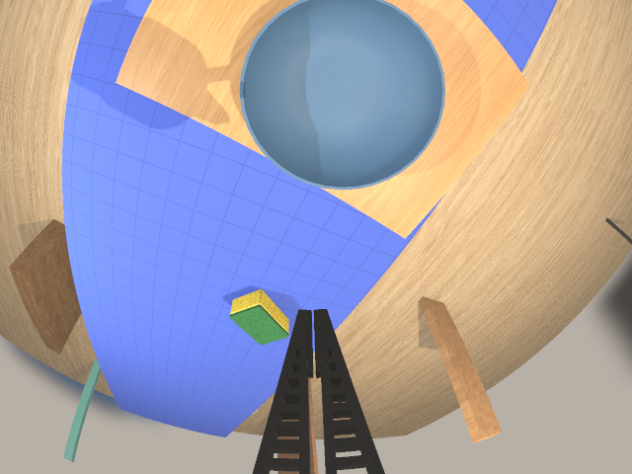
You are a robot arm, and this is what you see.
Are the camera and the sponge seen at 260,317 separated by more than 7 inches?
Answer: Yes
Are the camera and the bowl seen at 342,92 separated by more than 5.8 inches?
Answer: Yes
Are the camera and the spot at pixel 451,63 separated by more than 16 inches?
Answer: No
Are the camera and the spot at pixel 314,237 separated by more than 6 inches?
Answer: Yes
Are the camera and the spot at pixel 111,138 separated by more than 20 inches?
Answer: No
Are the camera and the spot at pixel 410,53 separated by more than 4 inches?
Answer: Yes
